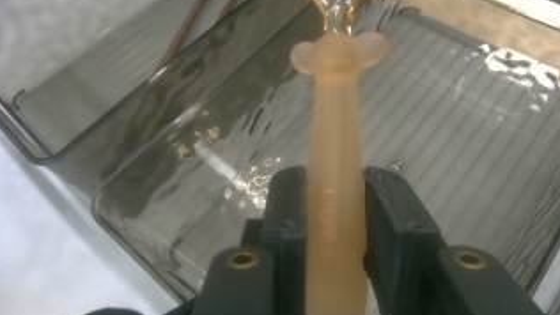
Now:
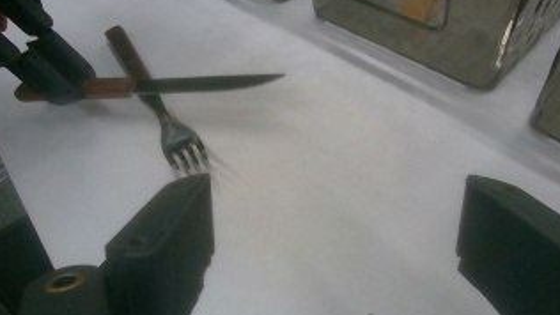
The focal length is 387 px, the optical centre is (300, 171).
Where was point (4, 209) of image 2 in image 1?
out of view
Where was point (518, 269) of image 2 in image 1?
on the gripper
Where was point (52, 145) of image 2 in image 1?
out of view
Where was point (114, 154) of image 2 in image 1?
out of view
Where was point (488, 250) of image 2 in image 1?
on the gripper
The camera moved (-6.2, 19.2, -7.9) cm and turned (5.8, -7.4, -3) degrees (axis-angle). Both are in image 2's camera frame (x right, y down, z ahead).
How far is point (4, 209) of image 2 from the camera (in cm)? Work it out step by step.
In image 1: out of view, so can't triangulate
Estimated depth ≈ 111.4 cm
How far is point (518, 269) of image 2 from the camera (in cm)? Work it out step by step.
In image 1: it moves with the camera, so can't triangulate
Estimated depth ≈ 7.8 cm
